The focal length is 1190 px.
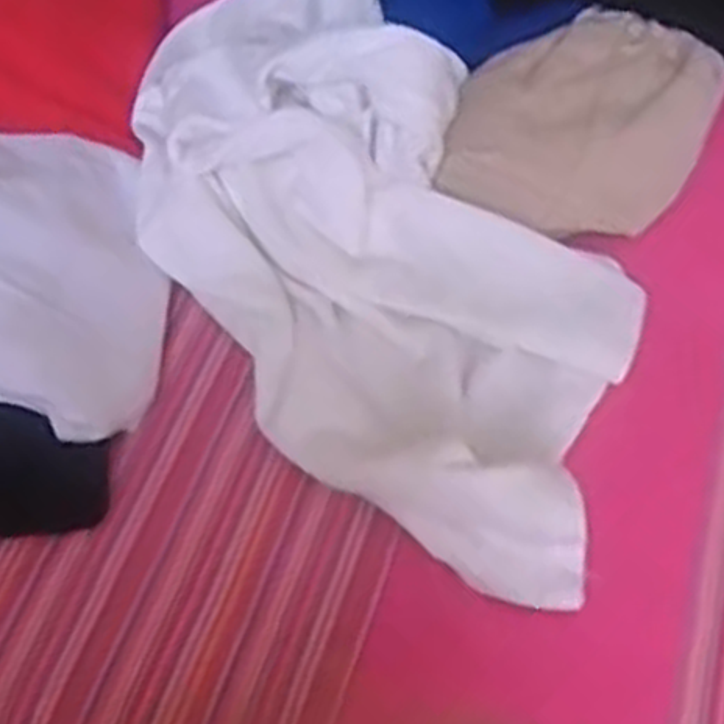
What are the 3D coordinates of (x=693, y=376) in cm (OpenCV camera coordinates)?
(14.9, 0.7, 55.6)

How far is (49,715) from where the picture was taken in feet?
1.50

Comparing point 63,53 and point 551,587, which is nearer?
point 551,587

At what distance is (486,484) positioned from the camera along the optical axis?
47.6 centimetres

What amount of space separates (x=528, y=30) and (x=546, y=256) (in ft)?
0.50

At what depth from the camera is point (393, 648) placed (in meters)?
0.47

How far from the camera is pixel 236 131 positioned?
1.925 ft

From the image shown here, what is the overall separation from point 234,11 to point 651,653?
417mm

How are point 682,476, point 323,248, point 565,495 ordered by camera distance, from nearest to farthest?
1. point 565,495
2. point 682,476
3. point 323,248

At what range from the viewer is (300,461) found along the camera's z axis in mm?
509

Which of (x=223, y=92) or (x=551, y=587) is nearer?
(x=551, y=587)

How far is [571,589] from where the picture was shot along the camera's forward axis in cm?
48.1

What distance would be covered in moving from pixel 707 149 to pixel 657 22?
7.2 centimetres

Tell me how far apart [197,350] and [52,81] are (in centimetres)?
20.6

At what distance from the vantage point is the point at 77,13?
67.7cm

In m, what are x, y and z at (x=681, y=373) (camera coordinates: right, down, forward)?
(0.144, 0.005, 0.557)

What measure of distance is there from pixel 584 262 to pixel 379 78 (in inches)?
5.08

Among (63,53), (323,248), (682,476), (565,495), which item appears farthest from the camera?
(63,53)

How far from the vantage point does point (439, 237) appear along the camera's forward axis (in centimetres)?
57.9

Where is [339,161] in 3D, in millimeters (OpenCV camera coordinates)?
(-12, -99, 589)

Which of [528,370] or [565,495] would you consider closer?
[565,495]

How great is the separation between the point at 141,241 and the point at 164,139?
0.185ft

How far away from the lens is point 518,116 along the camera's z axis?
22.96 inches
